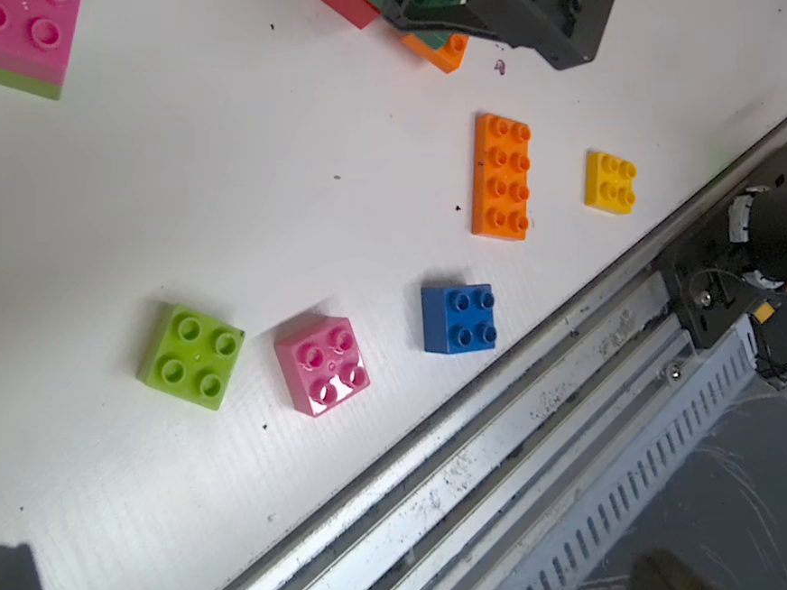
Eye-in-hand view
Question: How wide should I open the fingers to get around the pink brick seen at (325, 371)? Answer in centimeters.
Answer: Somewhere near 3.5 centimeters.

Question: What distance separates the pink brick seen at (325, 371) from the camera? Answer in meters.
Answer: Its depth is about 0.265 meters.

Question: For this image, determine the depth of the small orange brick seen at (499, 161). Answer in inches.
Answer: I'd say 13.1 inches.

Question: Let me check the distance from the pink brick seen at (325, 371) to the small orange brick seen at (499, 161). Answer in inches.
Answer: roughly 5.9 inches

